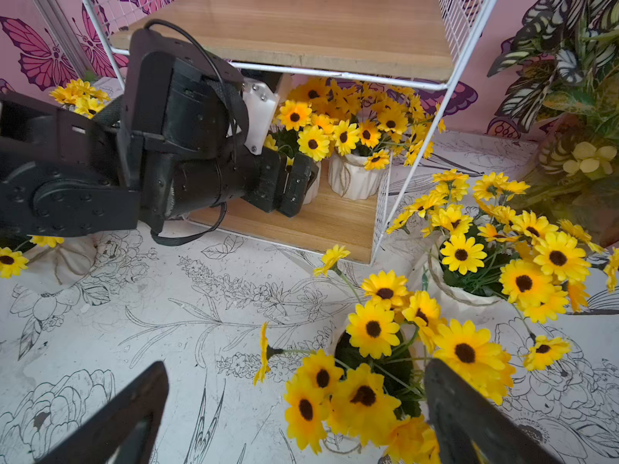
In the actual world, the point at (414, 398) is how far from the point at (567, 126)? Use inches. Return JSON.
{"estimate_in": 14.5}
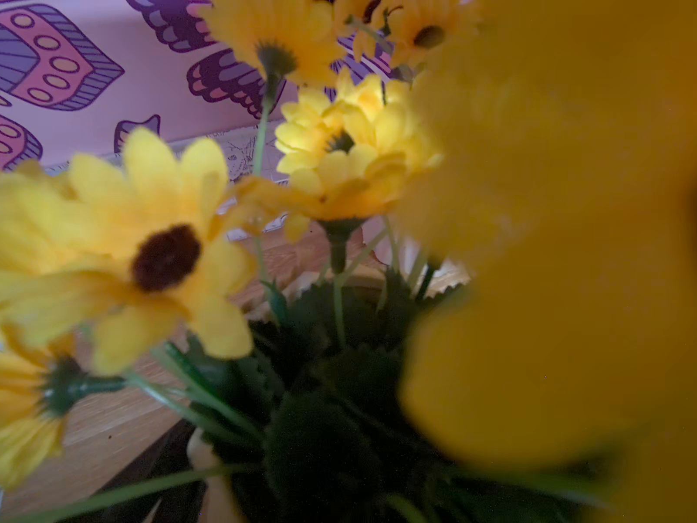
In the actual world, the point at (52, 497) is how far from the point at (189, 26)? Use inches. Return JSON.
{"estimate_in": 13.0}
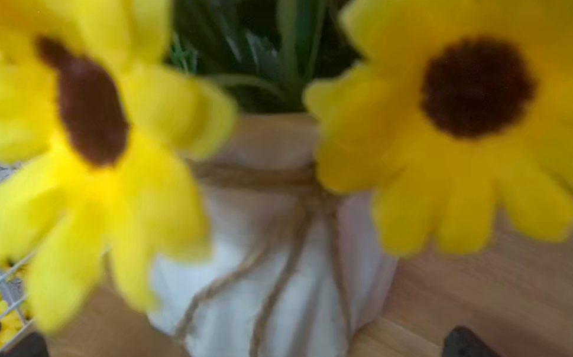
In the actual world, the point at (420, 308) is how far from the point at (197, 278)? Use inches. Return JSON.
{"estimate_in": 3.2}
